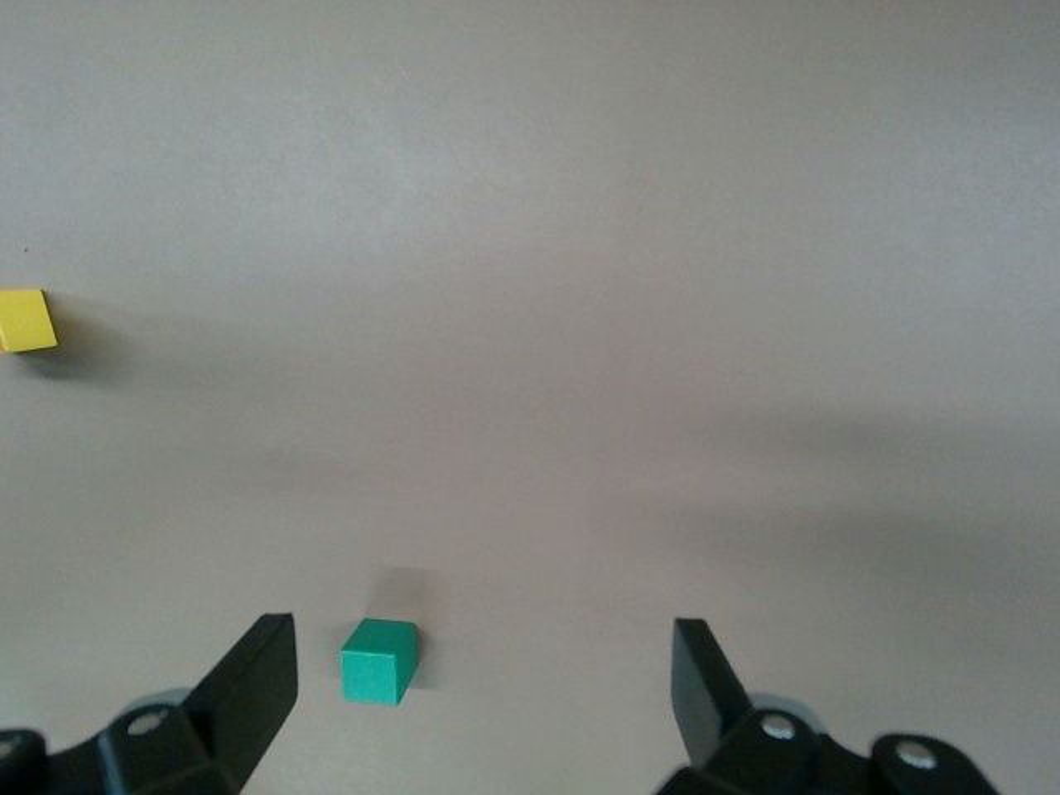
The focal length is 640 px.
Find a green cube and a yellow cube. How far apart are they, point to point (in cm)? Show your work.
Green cube: at (376, 661), depth ~ 52.5 cm
Yellow cube: at (25, 320), depth ~ 52.7 cm
Offset in the image plane ~ 40.6 cm
Depth offset = 52.7 - 52.5 = 0.2 cm
Straight-line distance = sqrt(offset in the image plane**2 + depth offset**2) = sqrt(40.6**2 + 0.2**2) = 40.6 cm
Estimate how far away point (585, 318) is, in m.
0.493
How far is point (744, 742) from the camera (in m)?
0.102
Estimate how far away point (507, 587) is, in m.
0.550
